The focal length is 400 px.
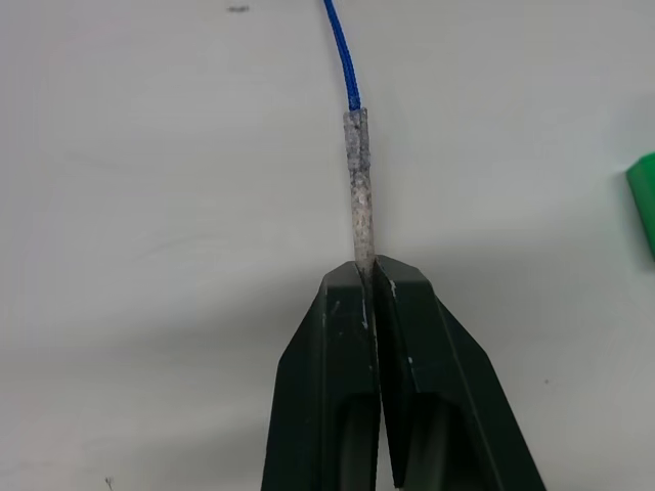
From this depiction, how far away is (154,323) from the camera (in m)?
0.100

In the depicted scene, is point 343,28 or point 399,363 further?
point 343,28

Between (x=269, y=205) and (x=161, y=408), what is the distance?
0.187ft

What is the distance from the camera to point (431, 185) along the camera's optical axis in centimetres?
10.9

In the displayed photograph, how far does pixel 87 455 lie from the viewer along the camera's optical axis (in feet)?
0.308

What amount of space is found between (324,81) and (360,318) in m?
0.073

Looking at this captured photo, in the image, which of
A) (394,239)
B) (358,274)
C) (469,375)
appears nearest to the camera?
(469,375)

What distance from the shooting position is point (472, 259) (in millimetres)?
107

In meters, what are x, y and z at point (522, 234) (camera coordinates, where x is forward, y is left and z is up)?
(0.112, -0.055, 0.002)

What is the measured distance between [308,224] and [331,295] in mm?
37

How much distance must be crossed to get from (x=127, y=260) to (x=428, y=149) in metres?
0.086

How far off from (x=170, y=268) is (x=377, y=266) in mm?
53

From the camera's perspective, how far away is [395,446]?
68 millimetres

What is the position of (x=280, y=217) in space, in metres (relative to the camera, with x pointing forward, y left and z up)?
(0.106, 0.012, 0.007)

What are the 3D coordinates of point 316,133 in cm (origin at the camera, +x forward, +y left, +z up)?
(10.9, 0.3, 3.0)

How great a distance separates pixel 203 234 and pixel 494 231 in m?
0.079

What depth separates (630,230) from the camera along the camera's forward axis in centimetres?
11.6

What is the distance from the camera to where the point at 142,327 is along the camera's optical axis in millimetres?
100

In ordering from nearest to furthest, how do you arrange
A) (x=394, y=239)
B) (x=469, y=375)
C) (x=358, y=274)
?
(x=469, y=375) → (x=358, y=274) → (x=394, y=239)

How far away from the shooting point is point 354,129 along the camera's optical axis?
0.103 metres

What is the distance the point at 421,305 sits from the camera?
72mm

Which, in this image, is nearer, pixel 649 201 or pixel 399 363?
pixel 399 363

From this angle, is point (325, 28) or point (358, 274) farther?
point (325, 28)
